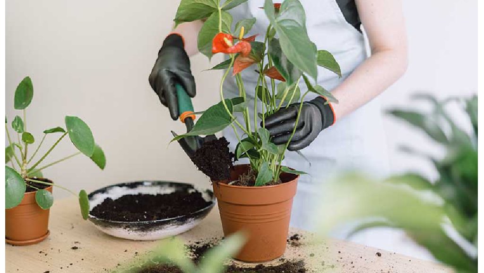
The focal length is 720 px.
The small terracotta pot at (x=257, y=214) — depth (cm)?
127.5 centimeters
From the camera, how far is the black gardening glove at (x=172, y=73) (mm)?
1559 millimeters
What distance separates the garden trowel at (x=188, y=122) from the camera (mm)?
1423 millimeters
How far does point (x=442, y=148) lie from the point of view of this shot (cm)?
66.8 centimeters
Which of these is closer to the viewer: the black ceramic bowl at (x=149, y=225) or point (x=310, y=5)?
The black ceramic bowl at (x=149, y=225)
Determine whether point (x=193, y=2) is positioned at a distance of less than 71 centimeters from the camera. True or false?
False
